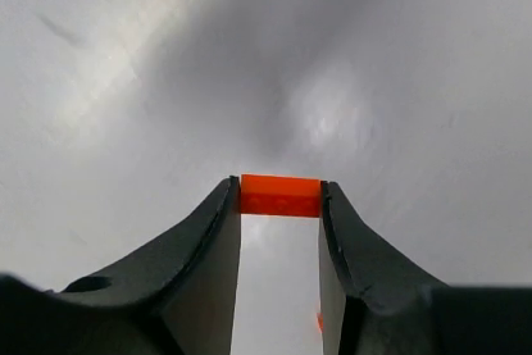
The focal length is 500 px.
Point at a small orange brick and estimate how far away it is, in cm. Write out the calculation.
Position in the image: (280, 198)
Edges: (280, 216), (282, 177)
Apparent size = sqrt((282 - 280)^2 + (216 - 177)^2) = 39 px
True size: about 1.1 cm
Depth = focal length * true size / apparent size = 500 * 1.1 / 39 = 14.1 cm
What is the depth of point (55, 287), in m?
0.21
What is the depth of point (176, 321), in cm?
6.8
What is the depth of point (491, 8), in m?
0.20
